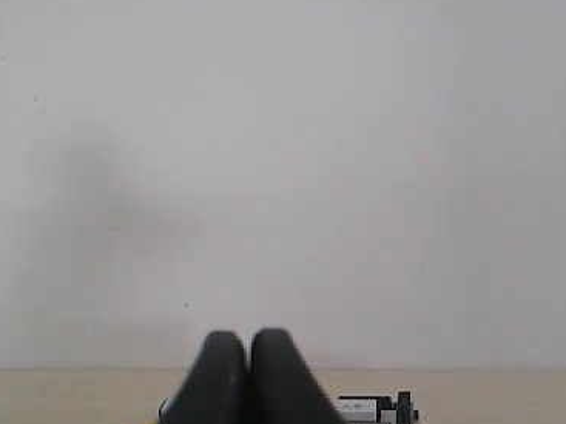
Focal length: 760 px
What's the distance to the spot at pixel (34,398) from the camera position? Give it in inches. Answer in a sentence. The estimated depth of the spot at pixel (34,398) from the camera is 28.4 in.
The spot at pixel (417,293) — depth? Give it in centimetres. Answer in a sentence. In this image, the depth of the spot at pixel (417,293) is roughly 69.8 cm.
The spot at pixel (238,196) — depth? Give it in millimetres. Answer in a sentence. Seen from the camera, the spot at pixel (238,196) lies at a depth of 700 mm.
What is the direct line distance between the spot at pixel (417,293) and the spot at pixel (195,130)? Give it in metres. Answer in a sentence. Between the spot at pixel (417,293) and the spot at pixel (195,130), the distance is 0.249 m.
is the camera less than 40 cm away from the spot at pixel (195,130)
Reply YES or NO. NO
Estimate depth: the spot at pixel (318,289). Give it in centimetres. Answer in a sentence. From the lens, the spot at pixel (318,289) is about 71.3 cm away.
